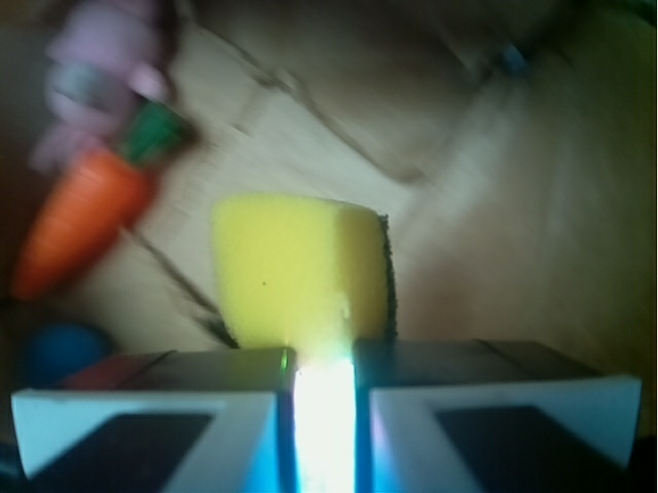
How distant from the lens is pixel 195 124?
0.542 feet

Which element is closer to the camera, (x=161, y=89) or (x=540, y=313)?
(x=540, y=313)

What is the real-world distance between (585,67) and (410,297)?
0.375 ft

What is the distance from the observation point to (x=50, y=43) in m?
0.146

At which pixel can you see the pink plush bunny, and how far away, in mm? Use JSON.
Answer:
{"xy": [104, 63], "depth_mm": 145}

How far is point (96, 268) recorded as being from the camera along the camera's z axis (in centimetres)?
18.0

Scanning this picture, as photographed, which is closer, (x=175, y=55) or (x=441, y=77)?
(x=441, y=77)

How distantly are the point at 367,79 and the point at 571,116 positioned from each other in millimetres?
82

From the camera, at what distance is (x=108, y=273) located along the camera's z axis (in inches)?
7.00

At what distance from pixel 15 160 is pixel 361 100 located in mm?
181

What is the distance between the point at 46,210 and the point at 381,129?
0.182 metres

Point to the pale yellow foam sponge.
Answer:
[297,273]

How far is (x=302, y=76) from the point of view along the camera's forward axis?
0.149 metres

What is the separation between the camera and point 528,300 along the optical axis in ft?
0.420

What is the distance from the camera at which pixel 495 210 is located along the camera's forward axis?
13.0cm

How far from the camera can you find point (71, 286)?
18.4cm

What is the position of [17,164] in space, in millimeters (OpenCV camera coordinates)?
(-158, -46, 168)

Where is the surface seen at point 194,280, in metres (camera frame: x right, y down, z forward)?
(-0.059, 0.015, 0.168)

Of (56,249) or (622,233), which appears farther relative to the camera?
(56,249)
